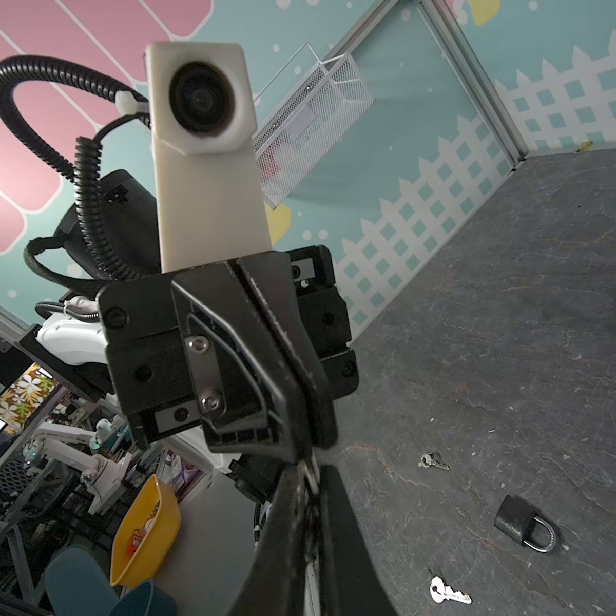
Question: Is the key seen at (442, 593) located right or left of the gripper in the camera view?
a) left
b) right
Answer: b

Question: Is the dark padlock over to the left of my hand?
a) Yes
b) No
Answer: b

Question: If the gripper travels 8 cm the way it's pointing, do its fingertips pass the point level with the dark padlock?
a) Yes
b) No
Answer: b

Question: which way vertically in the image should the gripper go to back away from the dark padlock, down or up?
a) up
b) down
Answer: a

